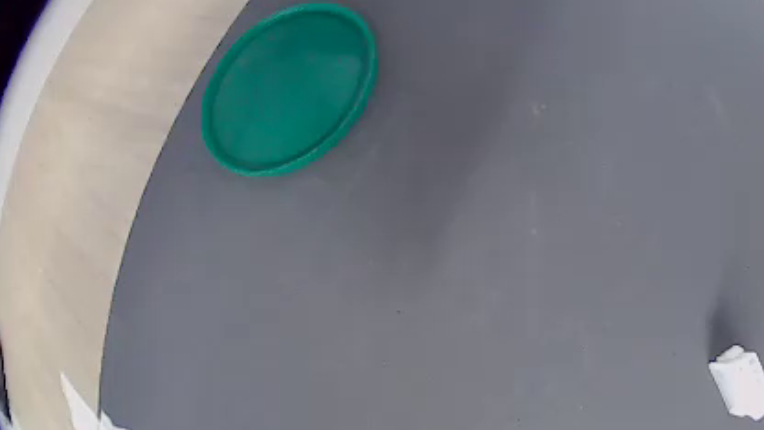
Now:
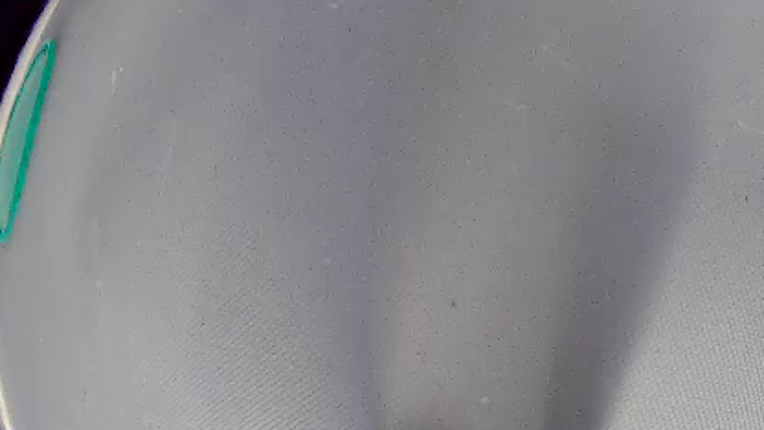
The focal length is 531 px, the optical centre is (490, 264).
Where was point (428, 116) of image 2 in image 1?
[722, 194]
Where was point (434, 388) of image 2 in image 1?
[723, 294]
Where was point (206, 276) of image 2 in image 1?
[632, 241]
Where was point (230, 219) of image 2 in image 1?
[647, 218]
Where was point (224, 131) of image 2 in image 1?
[641, 178]
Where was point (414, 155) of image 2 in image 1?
[718, 207]
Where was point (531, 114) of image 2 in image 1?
[750, 200]
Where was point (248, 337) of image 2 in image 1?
[653, 270]
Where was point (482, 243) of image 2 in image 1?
[738, 242]
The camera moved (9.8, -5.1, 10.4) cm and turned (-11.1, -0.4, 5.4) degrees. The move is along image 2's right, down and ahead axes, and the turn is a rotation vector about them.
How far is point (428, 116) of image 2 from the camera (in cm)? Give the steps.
Match in image 1: (722, 194)
Lens distortion: too large to triangulate
Estimated depth ≈ 7.3 cm
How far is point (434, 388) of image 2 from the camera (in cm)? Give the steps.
Match in image 1: (723, 294)
Lens distortion: too large to triangulate
Estimated depth ≈ 7.5 cm
